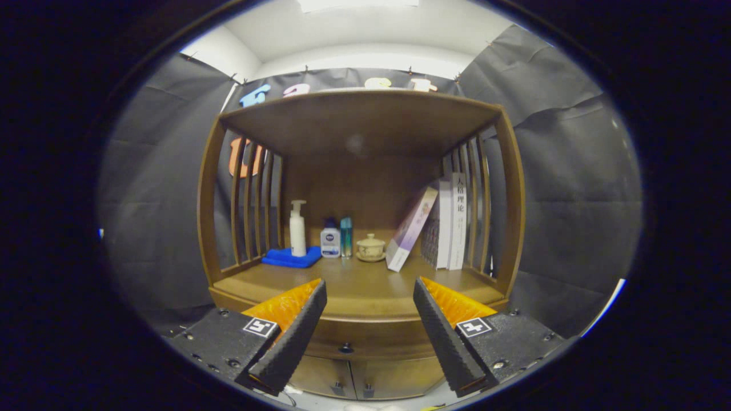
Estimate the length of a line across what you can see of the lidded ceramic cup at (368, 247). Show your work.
Real size ≈ 7.5 cm
Edge pixels: (357, 247), (385, 247)
Size in pixels = 385 - 357 = 28 px
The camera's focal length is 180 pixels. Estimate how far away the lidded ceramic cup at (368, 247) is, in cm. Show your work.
Depth = focal length * real size / size in pixels = 180 * 7.5 / 28 = 48.2 cm
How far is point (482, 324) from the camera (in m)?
0.059
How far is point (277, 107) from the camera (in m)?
0.236
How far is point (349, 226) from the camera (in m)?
0.520
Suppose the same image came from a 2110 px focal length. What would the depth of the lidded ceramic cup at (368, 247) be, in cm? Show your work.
Depth = focal length * real size / size in pixels = 2110 * 7.5 / 28 = 565.2 cm
